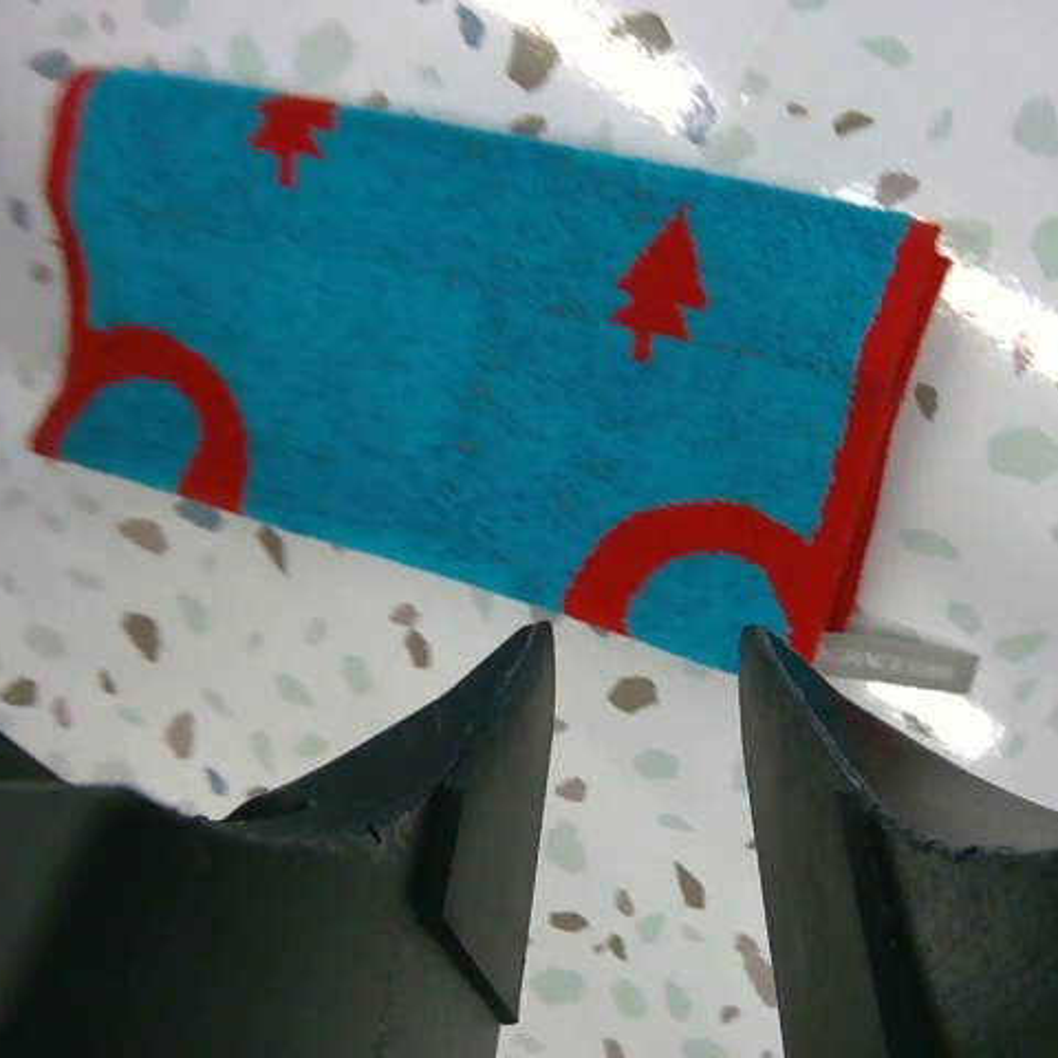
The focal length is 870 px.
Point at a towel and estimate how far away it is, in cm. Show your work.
Position in the image: (587, 384)
Opposite edges: (422, 564), (511, 137)
Span in the image = √((511 - 422)² + (564 - 137)²) = 436 px
Real span ≈ 12.4 cm
Depth = focal length · real span / span in the image = 870 · 12.4 / 436 = 24.7 cm
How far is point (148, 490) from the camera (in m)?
0.304
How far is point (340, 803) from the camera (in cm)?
7.3
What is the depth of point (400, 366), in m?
0.255
